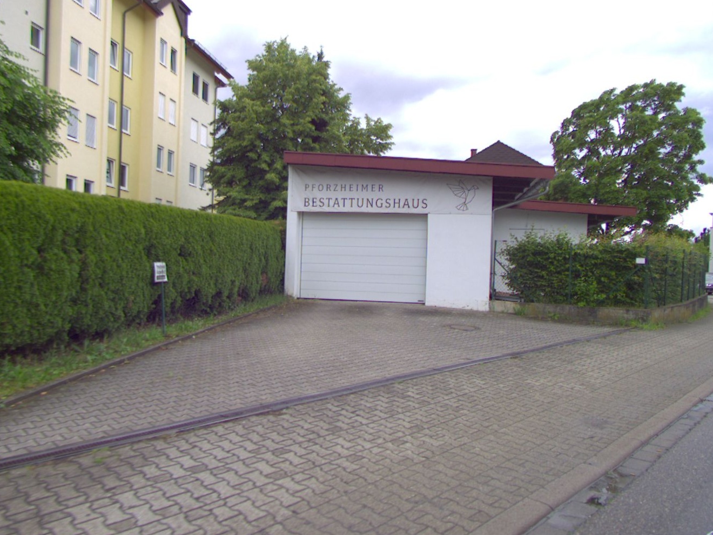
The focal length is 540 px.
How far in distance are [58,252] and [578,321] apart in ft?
39.4

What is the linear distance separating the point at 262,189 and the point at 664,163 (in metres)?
18.8

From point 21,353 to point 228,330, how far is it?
3789 millimetres

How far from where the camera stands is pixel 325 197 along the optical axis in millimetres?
15434

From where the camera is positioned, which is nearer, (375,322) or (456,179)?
(375,322)

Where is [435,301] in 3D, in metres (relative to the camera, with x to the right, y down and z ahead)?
(2.10, 0.89, 15.09)

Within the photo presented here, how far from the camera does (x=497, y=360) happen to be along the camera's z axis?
8179 millimetres

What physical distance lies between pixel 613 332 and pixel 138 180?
76.3ft

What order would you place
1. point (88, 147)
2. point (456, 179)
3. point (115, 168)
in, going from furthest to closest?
point (115, 168) → point (88, 147) → point (456, 179)

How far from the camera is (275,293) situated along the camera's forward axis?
14.7 meters

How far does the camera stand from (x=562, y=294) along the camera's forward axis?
49.0ft

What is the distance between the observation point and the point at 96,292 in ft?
21.5

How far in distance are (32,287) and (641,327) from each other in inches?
517

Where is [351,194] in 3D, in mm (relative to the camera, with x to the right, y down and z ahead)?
(-183, -2006, 15360)

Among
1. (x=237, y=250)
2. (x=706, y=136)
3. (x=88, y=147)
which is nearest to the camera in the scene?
(x=237, y=250)

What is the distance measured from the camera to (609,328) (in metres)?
13.0

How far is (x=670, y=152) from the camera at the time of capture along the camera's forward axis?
30034mm

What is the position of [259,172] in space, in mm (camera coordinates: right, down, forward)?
(-4674, -4347, 25127)

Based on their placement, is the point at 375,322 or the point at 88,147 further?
the point at 88,147

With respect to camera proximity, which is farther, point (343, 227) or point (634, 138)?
point (634, 138)

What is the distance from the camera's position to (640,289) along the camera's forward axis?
1496 centimetres

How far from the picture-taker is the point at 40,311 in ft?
18.2

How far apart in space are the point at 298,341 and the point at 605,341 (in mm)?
6138
